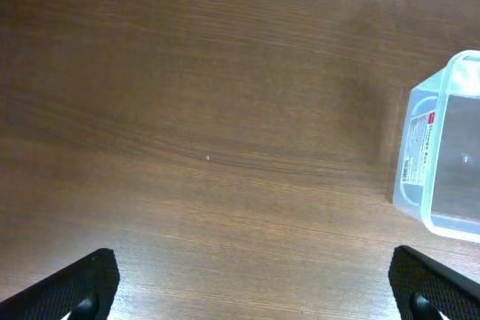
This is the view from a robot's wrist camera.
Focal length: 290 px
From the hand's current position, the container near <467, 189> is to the right.
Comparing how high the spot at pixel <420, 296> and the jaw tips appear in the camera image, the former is lower.
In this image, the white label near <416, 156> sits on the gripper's right.
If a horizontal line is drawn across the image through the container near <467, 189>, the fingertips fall below it.
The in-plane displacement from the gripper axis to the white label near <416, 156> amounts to 17.7 centimeters right and 6.3 centimeters down.
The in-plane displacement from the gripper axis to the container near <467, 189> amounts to 27.7 centimeters right and 12.7 centimeters down.
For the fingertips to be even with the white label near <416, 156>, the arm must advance 21.7 centimeters.
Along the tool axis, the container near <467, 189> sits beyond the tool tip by 25.1 centimeters.
